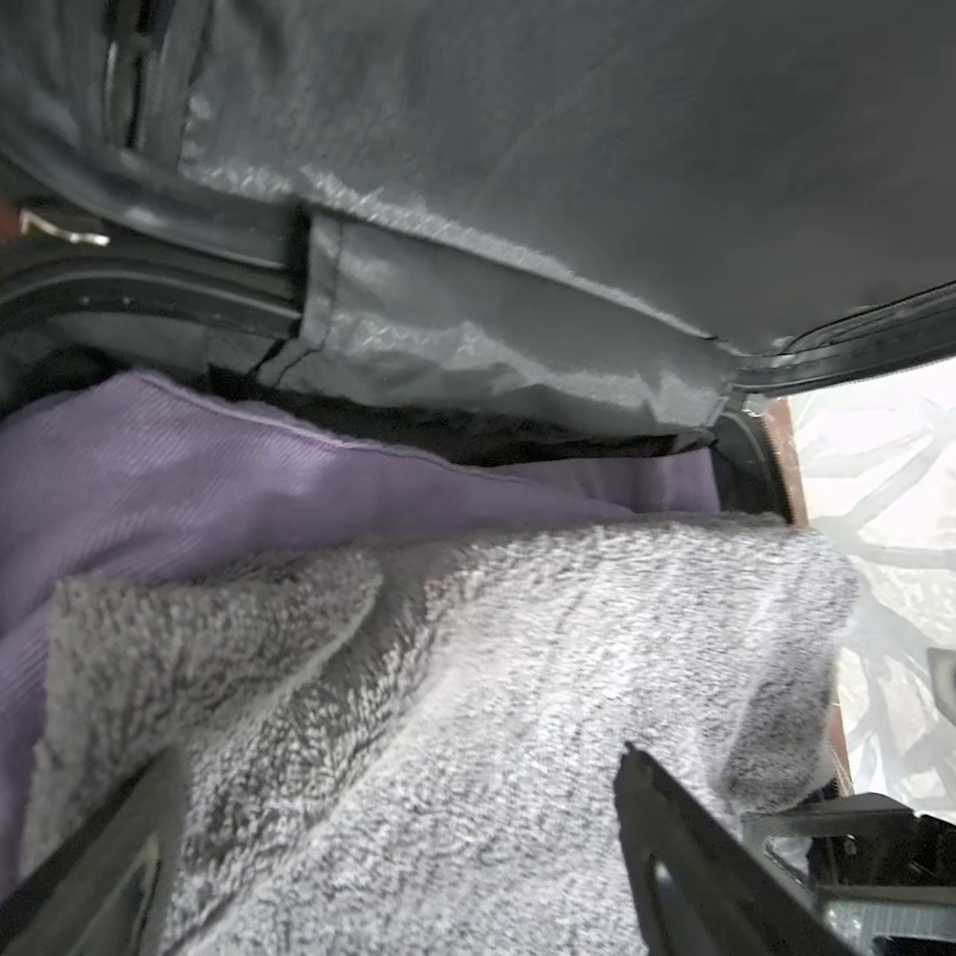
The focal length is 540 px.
If I pad the canvas so the purple garment at x=146, y=483 ends up centred, which side needs the extra padding, right or left?
=> left
From the camera's own point of view, is the purple garment at x=146, y=483 toward its left or right?
=> left
